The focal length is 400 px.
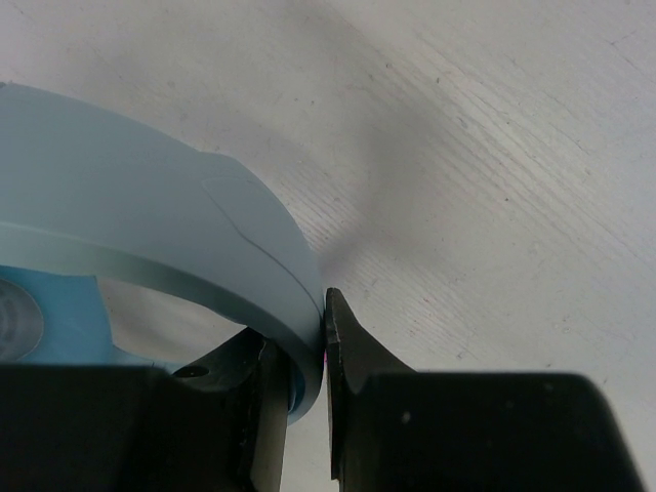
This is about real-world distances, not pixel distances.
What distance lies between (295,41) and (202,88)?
56 millimetres

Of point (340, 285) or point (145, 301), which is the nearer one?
point (340, 285)

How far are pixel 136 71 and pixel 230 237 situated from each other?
7.20 inches

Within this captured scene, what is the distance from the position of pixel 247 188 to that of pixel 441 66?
137 mm

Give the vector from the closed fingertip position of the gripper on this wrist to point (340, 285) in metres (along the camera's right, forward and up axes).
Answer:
(0.013, 0.082, -0.003)

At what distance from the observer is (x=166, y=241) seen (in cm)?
7.2

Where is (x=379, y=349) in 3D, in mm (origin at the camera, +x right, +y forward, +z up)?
(12, 92, -22)

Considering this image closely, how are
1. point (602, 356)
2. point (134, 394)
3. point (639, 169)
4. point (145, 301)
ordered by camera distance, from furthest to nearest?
point (145, 301), point (602, 356), point (639, 169), point (134, 394)

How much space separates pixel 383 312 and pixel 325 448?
0.111m

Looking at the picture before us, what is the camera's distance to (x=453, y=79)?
0.618 ft

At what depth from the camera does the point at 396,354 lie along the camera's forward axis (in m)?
0.238

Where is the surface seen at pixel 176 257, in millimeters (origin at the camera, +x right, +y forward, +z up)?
(-27, 72, -1)

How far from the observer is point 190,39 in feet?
0.675

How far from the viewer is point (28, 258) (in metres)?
0.061

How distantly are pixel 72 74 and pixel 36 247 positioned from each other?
0.709 feet

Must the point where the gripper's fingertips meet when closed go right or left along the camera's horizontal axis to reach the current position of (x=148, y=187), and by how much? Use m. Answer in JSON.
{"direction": "left", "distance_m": 0.027}

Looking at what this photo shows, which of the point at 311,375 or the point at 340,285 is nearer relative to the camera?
the point at 311,375

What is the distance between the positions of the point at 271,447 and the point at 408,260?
0.148 m

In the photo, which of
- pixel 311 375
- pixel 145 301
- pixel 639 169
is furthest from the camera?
pixel 145 301

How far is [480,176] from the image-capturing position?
199mm

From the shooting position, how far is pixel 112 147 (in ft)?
0.246

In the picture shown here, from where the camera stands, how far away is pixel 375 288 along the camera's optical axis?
22.8 centimetres

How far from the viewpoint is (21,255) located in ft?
0.197

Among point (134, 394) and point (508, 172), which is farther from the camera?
point (508, 172)

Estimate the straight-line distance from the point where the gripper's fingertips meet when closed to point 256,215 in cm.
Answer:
6.1

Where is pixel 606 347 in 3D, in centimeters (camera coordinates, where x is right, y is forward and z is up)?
(14.9, 21.3, -5.1)

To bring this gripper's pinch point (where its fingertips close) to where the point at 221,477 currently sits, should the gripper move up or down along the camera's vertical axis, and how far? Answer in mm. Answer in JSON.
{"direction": "down", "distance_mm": 17}
